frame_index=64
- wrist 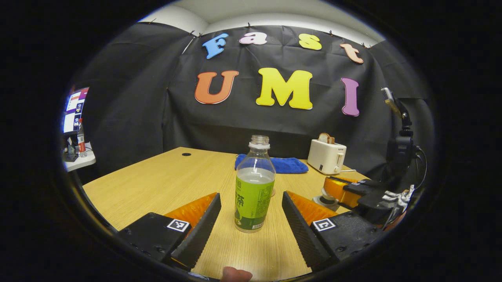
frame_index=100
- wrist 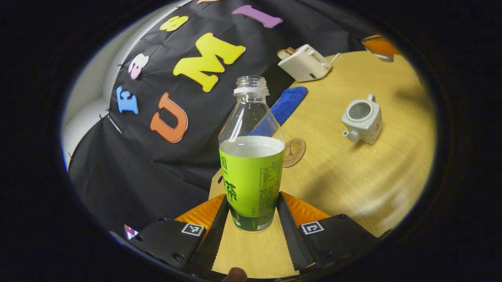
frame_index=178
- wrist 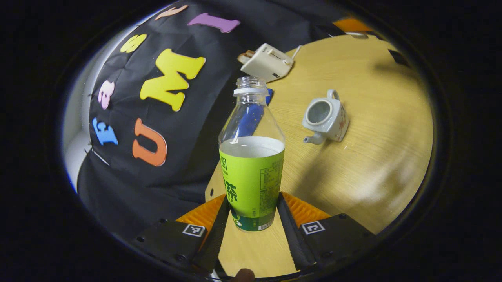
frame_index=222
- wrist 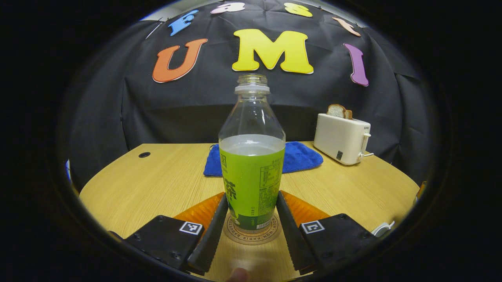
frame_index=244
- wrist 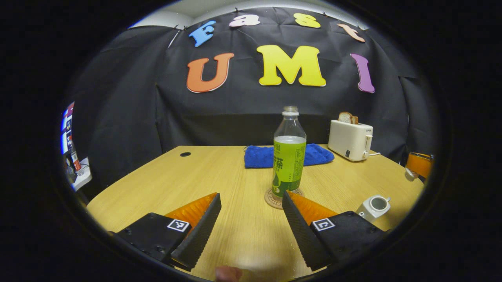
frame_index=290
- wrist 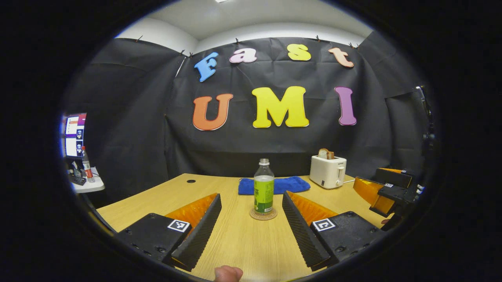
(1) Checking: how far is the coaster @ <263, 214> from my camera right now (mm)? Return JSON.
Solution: {"answer_mm": 323}
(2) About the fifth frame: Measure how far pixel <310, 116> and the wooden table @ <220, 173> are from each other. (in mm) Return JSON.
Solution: {"answer_mm": 473}
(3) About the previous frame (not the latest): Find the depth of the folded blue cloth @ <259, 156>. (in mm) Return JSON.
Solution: {"answer_mm": 468}
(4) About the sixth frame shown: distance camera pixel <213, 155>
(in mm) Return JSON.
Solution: {"answer_mm": 752}
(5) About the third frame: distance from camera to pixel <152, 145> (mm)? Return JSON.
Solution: {"answer_mm": 581}
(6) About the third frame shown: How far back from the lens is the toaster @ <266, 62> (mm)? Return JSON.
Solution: {"answer_mm": 346}
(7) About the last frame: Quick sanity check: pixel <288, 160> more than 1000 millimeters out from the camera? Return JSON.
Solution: {"answer": false}
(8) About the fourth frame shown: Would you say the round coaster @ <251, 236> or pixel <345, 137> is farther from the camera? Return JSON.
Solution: {"answer": "pixel <345, 137>"}
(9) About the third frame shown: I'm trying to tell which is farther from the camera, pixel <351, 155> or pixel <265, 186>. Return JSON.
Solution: {"answer": "pixel <351, 155>"}
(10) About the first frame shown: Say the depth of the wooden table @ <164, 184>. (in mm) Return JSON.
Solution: {"answer_mm": 296}
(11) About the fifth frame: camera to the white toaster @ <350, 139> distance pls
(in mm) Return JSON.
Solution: {"answer_mm": 361}
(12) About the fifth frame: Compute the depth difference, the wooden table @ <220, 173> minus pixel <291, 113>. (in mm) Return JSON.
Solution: {"answer_mm": 172}
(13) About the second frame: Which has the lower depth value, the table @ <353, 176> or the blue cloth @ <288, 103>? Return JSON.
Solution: {"answer": "table"}
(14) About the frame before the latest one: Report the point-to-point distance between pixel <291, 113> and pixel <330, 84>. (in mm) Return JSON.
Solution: {"answer_mm": 514}
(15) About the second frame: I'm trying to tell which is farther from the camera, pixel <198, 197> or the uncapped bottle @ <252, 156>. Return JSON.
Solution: {"answer": "pixel <198, 197>"}
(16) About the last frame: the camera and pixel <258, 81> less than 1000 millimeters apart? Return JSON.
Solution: {"answer": true}
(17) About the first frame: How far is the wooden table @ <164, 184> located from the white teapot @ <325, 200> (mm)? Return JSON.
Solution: {"answer_mm": 424}
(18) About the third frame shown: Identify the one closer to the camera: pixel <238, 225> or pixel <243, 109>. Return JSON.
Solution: {"answer": "pixel <243, 109>"}
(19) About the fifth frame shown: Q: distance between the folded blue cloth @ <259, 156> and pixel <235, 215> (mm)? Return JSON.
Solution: {"answer_mm": 294}
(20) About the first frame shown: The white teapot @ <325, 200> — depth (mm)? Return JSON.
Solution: {"answer_mm": 194}
